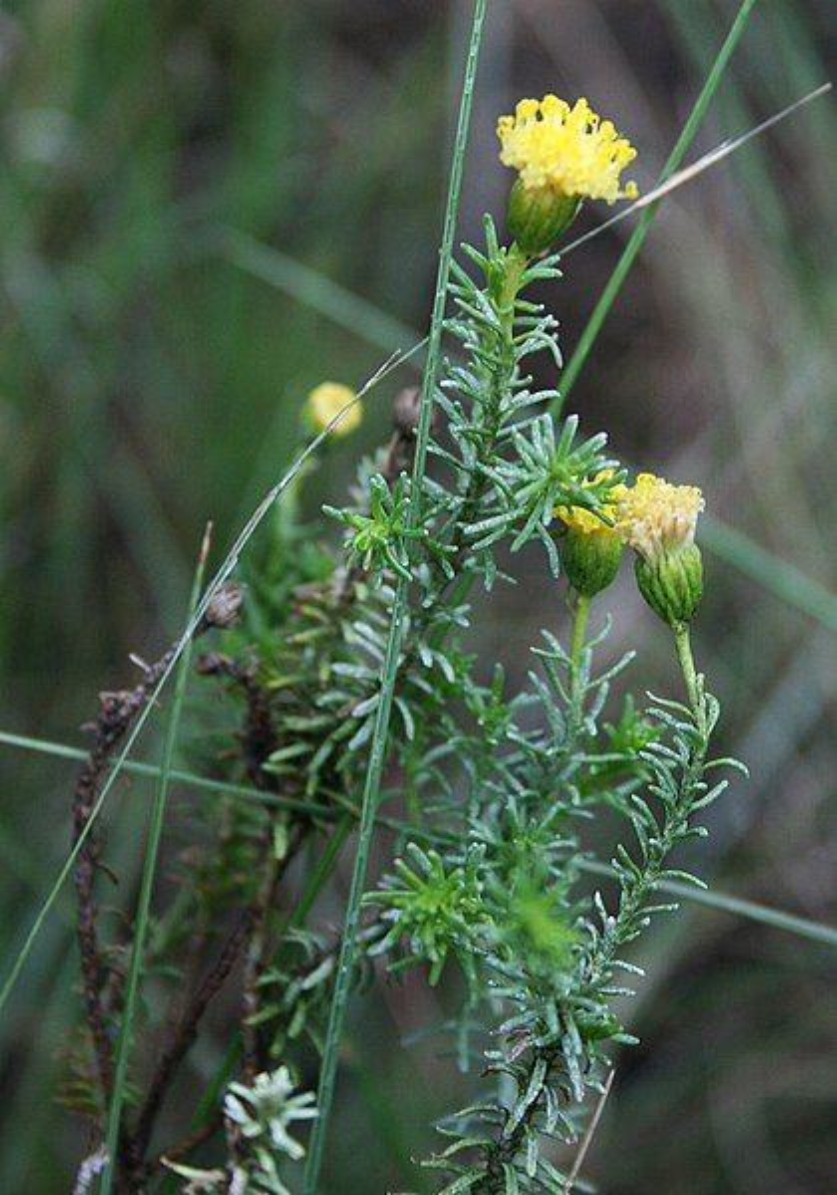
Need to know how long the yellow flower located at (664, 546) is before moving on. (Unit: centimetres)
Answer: Around 1.1 centimetres
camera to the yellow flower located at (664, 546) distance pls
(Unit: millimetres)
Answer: Around 157 millimetres
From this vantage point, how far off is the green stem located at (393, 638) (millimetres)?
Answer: Around 157 millimetres
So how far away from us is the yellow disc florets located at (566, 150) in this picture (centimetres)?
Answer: Around 15.7 centimetres
